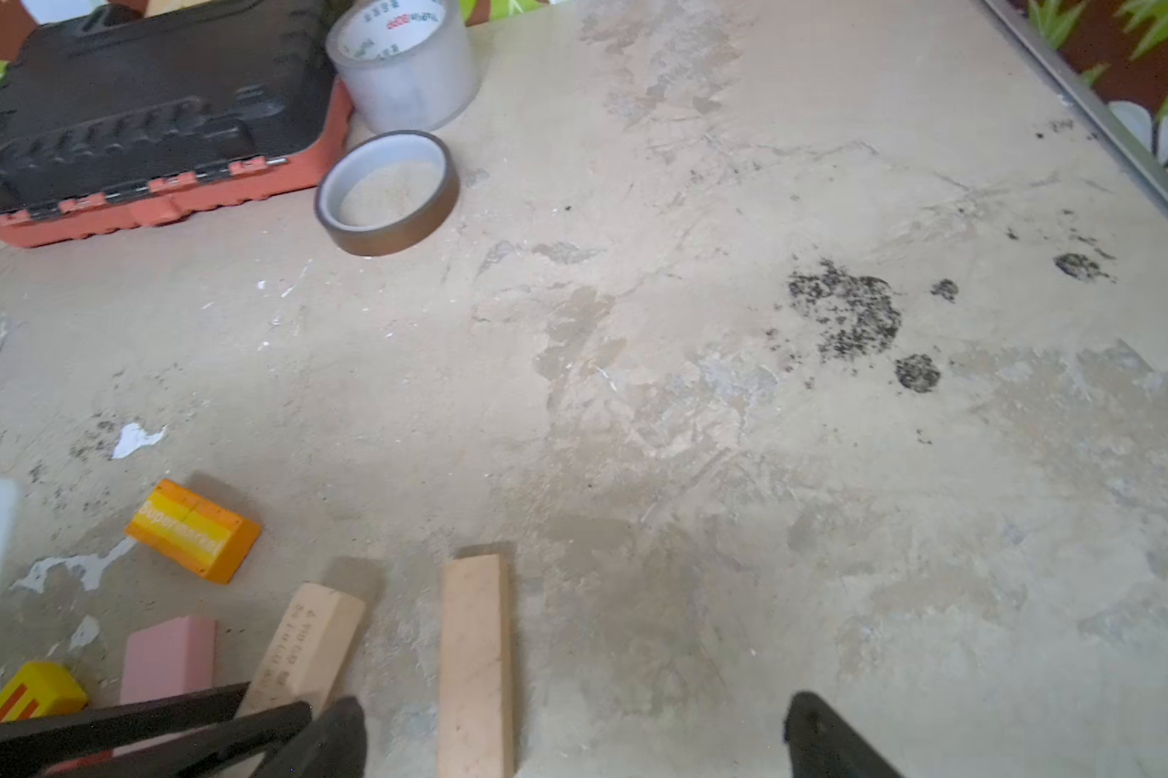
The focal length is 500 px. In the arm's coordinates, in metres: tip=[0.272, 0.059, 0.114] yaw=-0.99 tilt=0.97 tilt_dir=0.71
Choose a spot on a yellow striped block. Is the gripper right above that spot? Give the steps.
Yellow striped block: at (32, 692)
Going straight down, the gripper lands at: (618, 727)
Error right in the picture ≈ -0.248 m
Error up in the picture ≈ 0.014 m
Picture right, in the arm's axes = (cos(yaw), sin(yaw)) = (cos(-0.99), sin(-0.99)) = (0.549, -0.836)
Picture up, in the arm's axes = (-sin(yaw), cos(yaw)) = (0.836, 0.549)
Move = error right × picture right + error up × picture up = -0.248 × (0.549, -0.836) + 0.014 × (0.836, 0.549) = (-0.124, 0.215) m
Target = tip + move = (0.272, 0.059) + (-0.124, 0.215) = (0.148, 0.274) m
Distance to move = √((-0.124)² + 0.215²) = 0.248 m
Lined up (within 0.02 m)? 0.248 ≥ 0.02, so no
